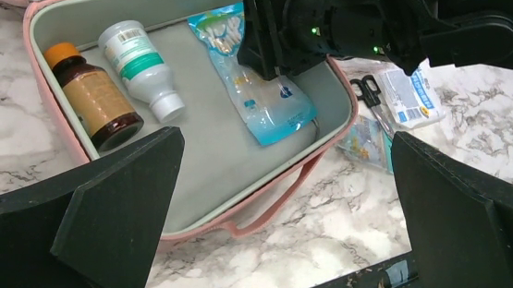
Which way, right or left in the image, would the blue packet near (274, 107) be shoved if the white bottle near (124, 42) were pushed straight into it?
Right.
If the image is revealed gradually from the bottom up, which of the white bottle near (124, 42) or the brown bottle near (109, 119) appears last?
The white bottle.
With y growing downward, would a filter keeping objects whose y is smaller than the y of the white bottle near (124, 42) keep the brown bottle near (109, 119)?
No.
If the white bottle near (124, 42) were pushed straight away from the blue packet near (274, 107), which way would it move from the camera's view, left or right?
Left.
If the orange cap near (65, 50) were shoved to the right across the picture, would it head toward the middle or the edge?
The middle.
